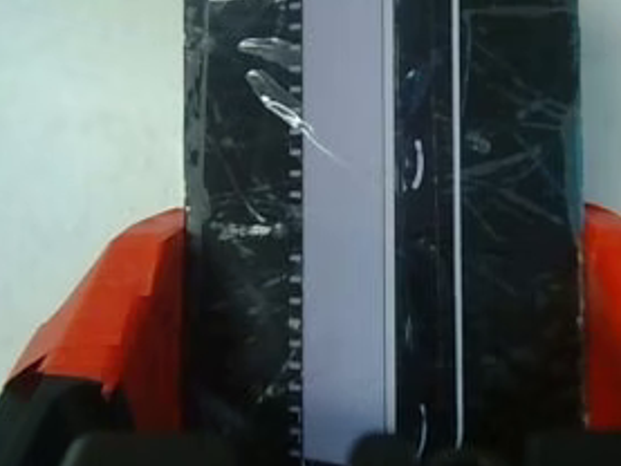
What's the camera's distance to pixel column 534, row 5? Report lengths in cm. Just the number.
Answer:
10.2
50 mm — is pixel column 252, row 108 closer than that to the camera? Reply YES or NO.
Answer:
NO
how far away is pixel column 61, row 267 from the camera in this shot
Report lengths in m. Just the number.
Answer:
0.134
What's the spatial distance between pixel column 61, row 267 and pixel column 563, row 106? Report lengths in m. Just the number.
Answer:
0.095
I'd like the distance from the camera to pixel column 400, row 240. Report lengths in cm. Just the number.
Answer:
10.2
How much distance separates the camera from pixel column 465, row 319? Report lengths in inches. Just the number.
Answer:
3.9
